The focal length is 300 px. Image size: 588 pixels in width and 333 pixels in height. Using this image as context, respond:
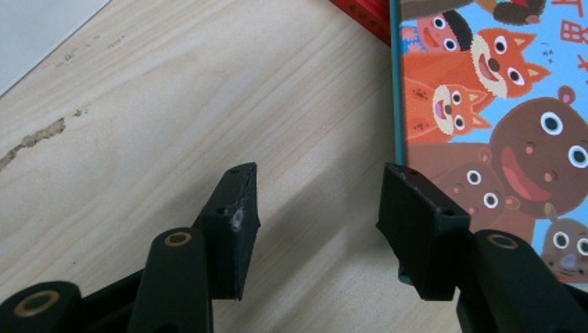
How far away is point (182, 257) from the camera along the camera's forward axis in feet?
0.202

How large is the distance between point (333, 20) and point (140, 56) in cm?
9.1

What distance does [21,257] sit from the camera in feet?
0.370

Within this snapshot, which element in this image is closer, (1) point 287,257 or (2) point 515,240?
(2) point 515,240

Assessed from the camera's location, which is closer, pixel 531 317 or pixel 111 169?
pixel 531 317

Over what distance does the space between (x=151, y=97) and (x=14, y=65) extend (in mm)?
55

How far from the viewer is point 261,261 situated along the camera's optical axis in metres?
0.125

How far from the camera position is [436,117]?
0.110 m

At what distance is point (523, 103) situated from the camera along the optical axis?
4.57 inches

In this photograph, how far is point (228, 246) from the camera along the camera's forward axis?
73 millimetres

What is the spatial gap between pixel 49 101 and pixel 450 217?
152 millimetres

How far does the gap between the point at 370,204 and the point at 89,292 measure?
0.391ft

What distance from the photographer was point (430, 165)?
10.6cm

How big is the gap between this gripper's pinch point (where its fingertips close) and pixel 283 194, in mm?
23

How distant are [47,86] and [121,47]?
0.109 feet

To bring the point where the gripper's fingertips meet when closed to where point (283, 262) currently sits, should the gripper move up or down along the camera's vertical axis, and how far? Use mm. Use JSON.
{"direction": "down", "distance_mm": 33}

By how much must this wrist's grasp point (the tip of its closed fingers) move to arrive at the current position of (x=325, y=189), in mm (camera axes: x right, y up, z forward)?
(4, -3, 20)

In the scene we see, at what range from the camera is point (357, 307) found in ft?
0.420

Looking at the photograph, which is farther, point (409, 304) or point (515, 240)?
point (409, 304)

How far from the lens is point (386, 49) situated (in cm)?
14.9

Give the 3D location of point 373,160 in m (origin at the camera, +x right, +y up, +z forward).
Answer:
(0.037, 0.003, 0.139)

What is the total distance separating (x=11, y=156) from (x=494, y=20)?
0.659 feet

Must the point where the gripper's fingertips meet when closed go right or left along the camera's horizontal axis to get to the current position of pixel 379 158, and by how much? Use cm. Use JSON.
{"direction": "right", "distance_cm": 3.0}

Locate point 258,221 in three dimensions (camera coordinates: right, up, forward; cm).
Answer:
(-1.5, -2.3, 12.5)

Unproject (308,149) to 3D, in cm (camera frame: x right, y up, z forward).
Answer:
(0.7, 0.8, 13.6)
